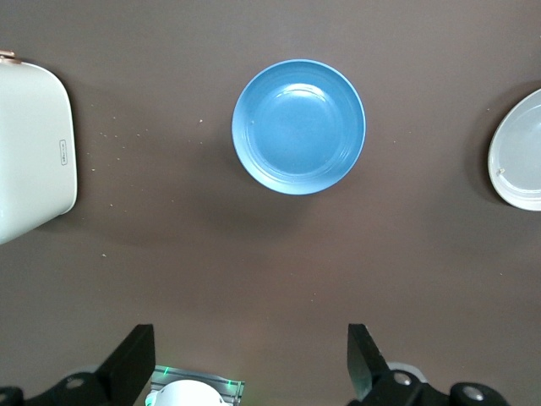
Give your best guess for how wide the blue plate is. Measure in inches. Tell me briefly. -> Maybe 7.7in.
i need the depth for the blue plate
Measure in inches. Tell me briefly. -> Estimated at 19.8in.
